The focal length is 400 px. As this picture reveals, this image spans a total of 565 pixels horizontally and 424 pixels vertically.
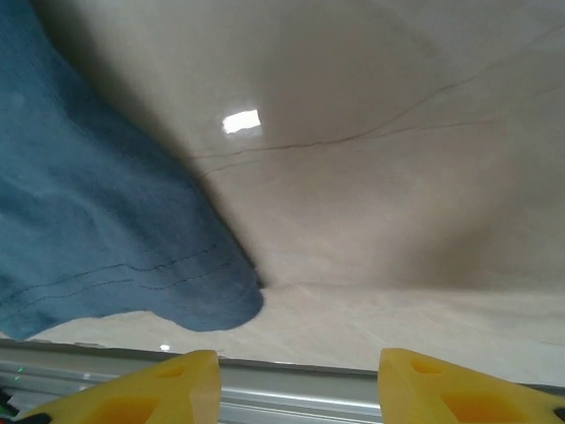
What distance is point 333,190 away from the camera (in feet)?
0.287

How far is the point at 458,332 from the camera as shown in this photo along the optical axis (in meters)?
0.109

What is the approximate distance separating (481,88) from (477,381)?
0.168 ft

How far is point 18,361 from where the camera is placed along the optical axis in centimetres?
25.3

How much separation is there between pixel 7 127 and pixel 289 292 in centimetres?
8.2

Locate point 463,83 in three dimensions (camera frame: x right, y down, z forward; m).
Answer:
(0.030, -0.021, 0.064)

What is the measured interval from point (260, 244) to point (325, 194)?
2.7 cm

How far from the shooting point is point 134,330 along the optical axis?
0.554 ft

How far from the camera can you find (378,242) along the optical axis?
94mm

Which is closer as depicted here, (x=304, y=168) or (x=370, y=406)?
(x=304, y=168)

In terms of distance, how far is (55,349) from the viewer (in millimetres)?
234

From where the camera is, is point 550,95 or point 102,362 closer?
point 550,95

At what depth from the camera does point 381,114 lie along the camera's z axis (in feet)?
0.236

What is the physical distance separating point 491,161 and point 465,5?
28mm

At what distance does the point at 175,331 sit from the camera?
158 millimetres

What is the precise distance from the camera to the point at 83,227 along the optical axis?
0.385 feet

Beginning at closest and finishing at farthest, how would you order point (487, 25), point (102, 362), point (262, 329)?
point (487, 25) → point (262, 329) → point (102, 362)

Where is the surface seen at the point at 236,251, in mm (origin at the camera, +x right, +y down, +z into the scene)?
(-12, 11, 107)

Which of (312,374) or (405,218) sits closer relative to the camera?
(405,218)

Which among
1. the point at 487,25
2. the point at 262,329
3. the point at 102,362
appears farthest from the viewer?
the point at 102,362

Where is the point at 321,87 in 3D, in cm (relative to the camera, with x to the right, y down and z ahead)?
(0.7, -2.2, 7.2)

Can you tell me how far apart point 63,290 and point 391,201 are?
11.9 centimetres

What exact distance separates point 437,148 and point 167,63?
0.054 metres
